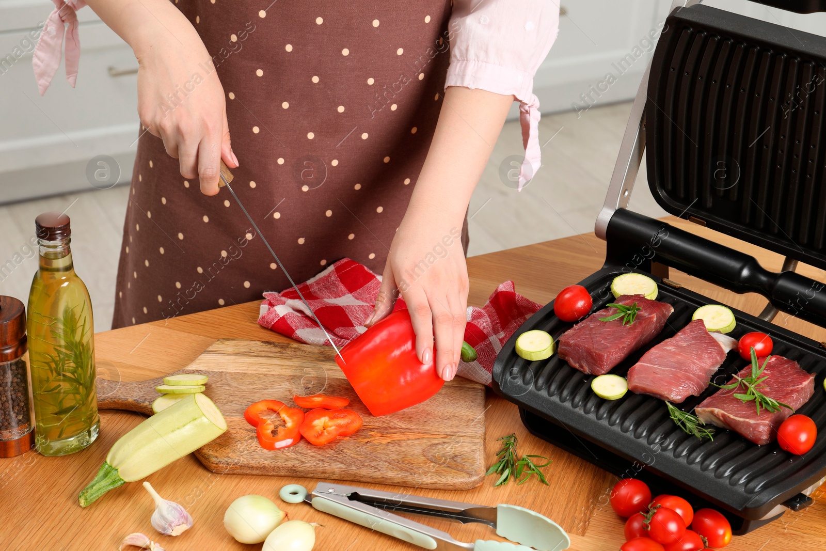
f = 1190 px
(1) the raw beef steak located at x=747, y=411, width
I need it in millimetres. No need to be exact. Format: JSON
Solution: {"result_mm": 70}
(2) Grasp planning: width of the zucchini located at x=157, y=444? I need it in millimetres. No need to be exact. Format: JSON
Solution: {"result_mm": 46}
(3) I'm about to grab the red bell pepper located at x=388, y=367. How wide is it? I need it in millimetres. No need to be exact. Format: JSON
Solution: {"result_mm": 89}
(4) How far back from the lens is the kitchen knife located at x=226, y=183? I need it in millimetres. No need to be exact. Format: JSON
Solution: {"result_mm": 1211}
(5) Please tell me whether the red bell pepper located at x=388, y=367 or the red checkered kitchen towel located at x=359, y=298 is farther from the camera. Format: JSON
Solution: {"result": "red checkered kitchen towel"}
